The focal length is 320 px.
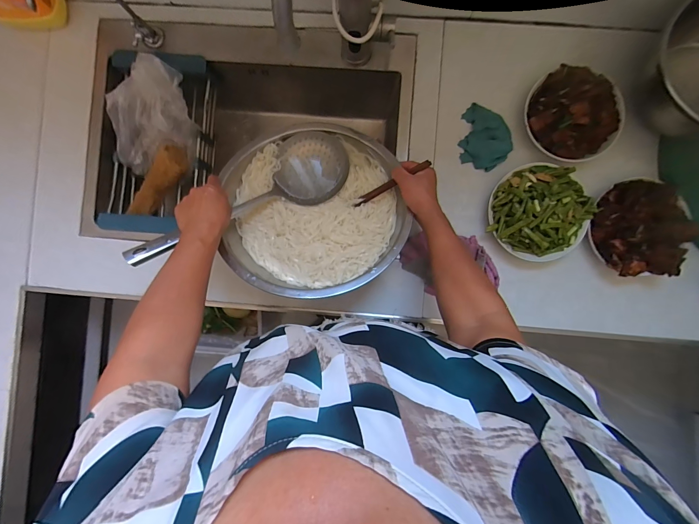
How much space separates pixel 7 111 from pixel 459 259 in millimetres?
938

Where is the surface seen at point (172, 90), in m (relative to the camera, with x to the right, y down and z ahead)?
(-0.330, -0.320, 0.595)

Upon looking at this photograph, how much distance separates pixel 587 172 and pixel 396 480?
0.692 metres

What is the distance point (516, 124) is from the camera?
594 millimetres

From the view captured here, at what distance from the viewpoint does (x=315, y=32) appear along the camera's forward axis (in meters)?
0.623

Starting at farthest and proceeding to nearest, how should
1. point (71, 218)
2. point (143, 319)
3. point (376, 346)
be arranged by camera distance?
point (71, 218) > point (143, 319) > point (376, 346)

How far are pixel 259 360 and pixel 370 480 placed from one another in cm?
17.2

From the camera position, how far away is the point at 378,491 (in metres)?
0.165

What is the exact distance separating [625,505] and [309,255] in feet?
1.578

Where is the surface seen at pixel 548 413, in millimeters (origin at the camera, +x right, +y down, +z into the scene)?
(126, 95, 201)

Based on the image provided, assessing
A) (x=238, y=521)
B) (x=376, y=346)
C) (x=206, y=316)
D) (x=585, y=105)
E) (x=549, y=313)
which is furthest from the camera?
(x=206, y=316)

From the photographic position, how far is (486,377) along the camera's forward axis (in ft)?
0.778

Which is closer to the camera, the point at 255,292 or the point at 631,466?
the point at 631,466

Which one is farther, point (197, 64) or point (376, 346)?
point (197, 64)

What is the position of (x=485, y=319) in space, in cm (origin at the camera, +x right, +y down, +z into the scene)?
(16.4, 6.9, 38.3)

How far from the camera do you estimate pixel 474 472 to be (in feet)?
0.578

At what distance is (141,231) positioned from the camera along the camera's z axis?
69.1 centimetres

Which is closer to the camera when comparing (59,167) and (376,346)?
(376,346)

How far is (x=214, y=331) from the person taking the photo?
895 millimetres

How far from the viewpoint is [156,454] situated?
0.226 m

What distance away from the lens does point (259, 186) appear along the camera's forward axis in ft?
1.959

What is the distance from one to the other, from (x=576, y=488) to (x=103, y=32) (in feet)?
3.229

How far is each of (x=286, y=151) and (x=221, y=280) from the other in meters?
0.280
